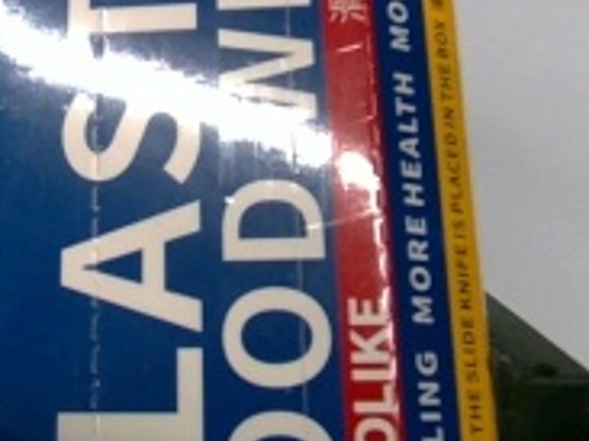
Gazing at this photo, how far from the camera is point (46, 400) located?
0.069 meters

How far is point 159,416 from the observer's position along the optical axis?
0.070 meters

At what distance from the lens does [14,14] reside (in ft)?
0.264

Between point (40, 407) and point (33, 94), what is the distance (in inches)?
1.41

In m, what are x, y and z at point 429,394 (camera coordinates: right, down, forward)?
(0.013, 0.018, 0.075)

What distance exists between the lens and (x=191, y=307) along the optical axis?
0.073 metres

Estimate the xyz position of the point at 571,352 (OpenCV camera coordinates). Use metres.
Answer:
(0.101, 0.050, 0.286)

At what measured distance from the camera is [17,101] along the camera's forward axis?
0.078 metres

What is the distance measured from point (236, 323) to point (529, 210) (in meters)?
0.241

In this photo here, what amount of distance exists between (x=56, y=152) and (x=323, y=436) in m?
0.042

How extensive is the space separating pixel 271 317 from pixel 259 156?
1.8cm

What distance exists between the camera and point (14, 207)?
0.075 metres

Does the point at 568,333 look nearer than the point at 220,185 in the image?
No

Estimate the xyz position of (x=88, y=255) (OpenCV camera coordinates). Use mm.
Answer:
(-22, 4, 74)

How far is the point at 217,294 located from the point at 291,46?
0.097ft

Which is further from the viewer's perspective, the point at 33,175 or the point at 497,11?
the point at 497,11

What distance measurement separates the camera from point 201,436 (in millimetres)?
70

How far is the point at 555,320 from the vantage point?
28.7cm

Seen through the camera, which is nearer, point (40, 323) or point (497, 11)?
point (40, 323)

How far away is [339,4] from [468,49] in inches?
9.22

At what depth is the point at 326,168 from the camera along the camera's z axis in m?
0.079
